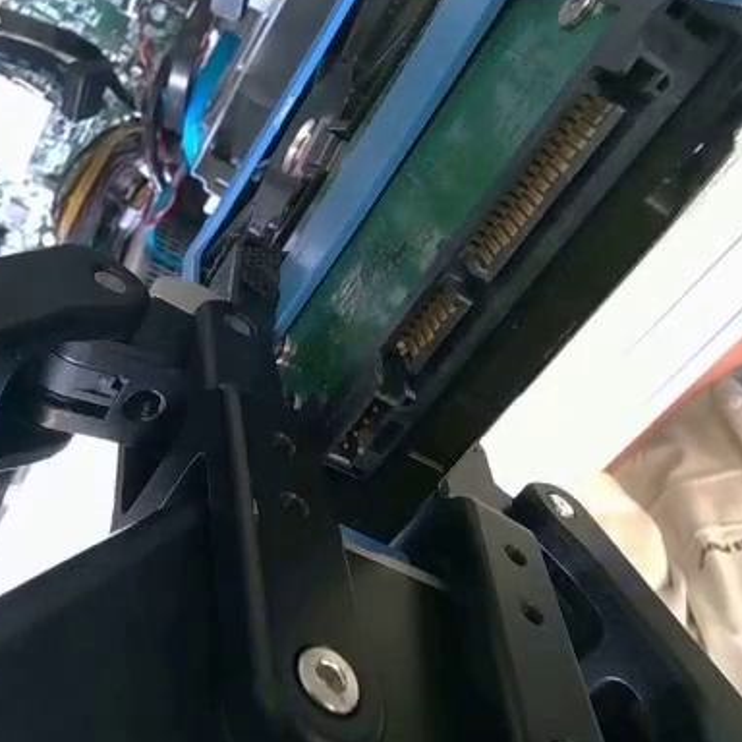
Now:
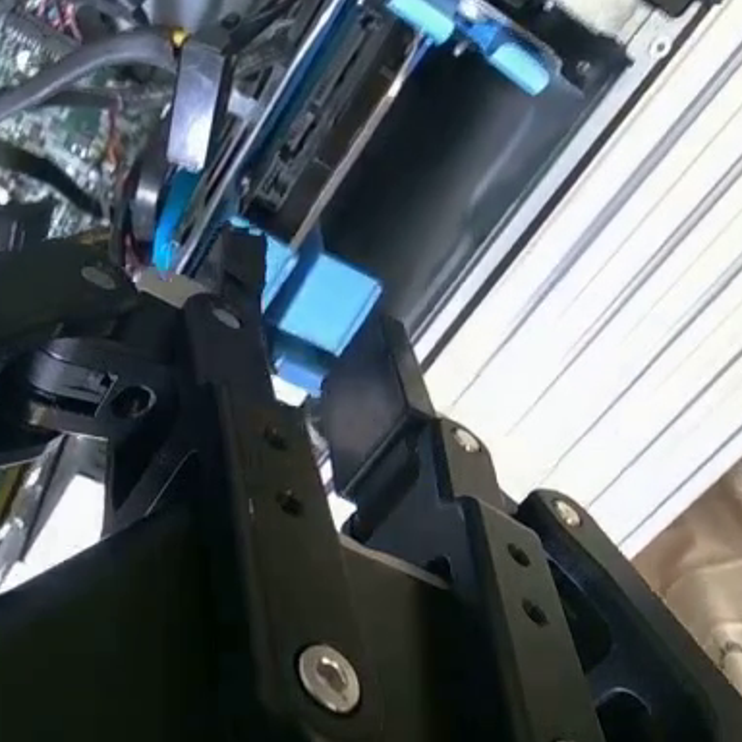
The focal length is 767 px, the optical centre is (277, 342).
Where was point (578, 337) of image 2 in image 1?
hidden
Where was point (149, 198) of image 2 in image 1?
[180, 83]
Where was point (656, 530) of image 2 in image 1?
[642, 429]
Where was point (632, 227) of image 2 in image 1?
hidden
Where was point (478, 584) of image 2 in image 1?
on the gripper
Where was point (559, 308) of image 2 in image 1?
hidden
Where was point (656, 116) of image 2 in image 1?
hidden
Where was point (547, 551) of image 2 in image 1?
on the gripper
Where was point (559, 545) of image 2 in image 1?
on the gripper
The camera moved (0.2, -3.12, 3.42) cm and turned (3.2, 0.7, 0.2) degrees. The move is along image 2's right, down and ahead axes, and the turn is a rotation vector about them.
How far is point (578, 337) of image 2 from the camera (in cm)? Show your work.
Match in image 1: hidden, so can't triangulate
Estimated depth: about 40.8 cm
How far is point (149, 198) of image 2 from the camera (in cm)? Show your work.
Match in image 1: (180, 83)
Lens distortion: small
With the camera's turn undone = (180, 83) rotated by (-3.2, -0.7, -0.2) degrees = (171, 130)
Disparity in y = 130 - 198 = -68 px
Pixels from centre = 130 - 342 = -212 px
Depth = (focal length * move down - pixels from centre * move ahead) / disparity = (767 * (-3.12) - (-212) * 3.42) / (-68) = (-2393.04 - (-725.04)) / (-68) = -1668 / (-68) = 24.5 cm
